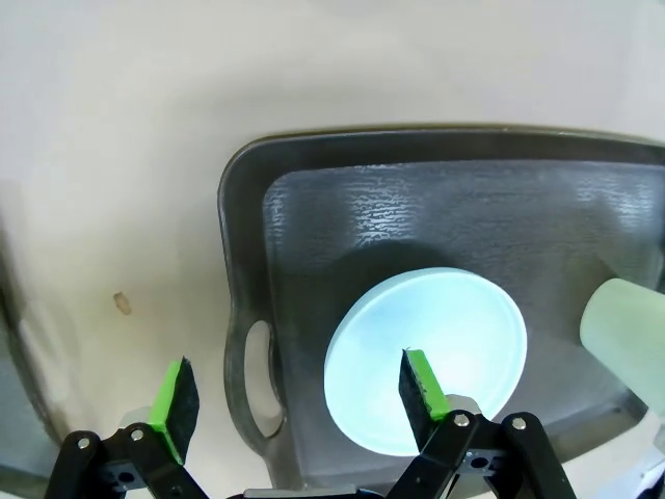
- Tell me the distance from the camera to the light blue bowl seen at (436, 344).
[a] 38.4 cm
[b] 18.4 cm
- [b]
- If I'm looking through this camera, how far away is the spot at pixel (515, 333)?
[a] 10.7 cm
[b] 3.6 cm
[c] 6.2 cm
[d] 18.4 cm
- [d]
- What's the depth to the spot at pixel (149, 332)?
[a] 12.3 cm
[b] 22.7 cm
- [b]
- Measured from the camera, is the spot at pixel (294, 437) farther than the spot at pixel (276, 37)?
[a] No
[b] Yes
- [b]
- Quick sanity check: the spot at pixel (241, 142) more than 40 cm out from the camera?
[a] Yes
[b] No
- [b]
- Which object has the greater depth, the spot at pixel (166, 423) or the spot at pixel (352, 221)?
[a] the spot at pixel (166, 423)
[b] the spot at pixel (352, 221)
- [b]
